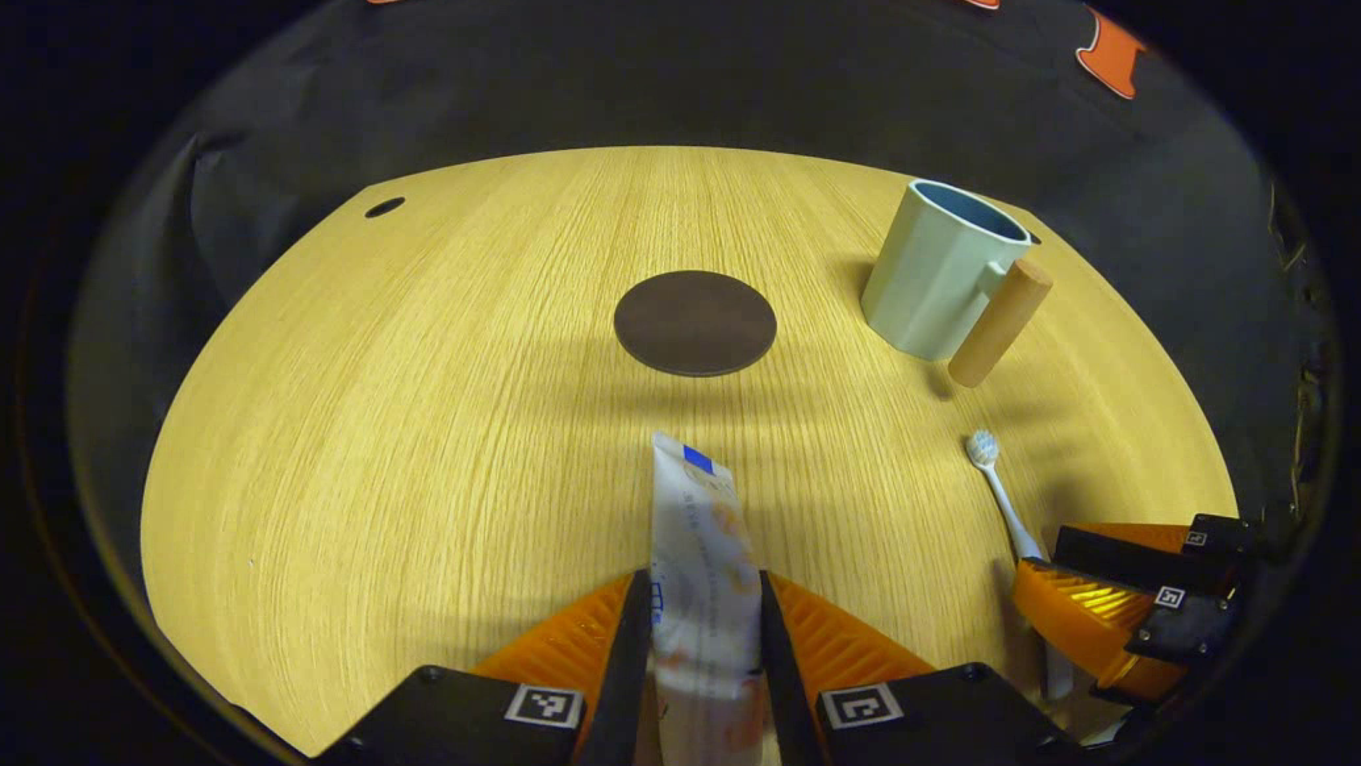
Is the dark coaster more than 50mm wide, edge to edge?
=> Yep.
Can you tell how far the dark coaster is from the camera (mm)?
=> 214mm.
